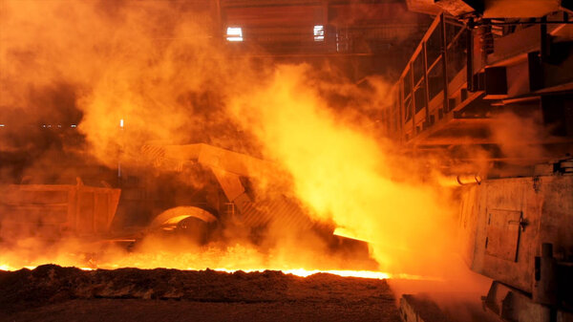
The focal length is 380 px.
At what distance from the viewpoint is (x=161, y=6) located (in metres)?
10.5

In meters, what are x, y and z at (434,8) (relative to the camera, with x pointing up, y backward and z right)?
(1.25, -3.08, 1.21)

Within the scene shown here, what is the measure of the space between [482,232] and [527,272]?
2.98 ft

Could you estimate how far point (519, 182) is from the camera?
10.5 feet

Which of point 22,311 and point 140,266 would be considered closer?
point 22,311

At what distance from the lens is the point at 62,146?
10734 millimetres

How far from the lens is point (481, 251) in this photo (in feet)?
11.9

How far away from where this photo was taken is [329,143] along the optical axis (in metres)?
8.10

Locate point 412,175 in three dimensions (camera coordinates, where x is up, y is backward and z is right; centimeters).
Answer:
(-26, -670, 224)

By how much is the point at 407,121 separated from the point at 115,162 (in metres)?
8.41

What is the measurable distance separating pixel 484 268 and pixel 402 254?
293 centimetres

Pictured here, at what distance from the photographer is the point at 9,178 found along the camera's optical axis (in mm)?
9656

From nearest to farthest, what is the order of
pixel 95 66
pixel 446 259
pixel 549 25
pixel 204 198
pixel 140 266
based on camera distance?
pixel 549 25 → pixel 446 259 → pixel 140 266 → pixel 95 66 → pixel 204 198

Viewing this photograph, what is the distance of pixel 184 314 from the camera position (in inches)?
143

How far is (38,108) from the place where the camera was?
9.79 metres

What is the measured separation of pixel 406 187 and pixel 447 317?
4020 mm

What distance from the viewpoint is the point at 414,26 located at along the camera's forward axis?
37.4ft

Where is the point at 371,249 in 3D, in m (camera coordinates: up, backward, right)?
(-1.65, -6.98, 1.59)

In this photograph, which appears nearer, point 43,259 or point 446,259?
point 446,259

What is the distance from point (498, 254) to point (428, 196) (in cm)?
314

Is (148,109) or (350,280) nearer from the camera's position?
(350,280)

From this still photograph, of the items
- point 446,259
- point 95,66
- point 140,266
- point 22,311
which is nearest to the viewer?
point 22,311

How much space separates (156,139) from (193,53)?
7.98ft
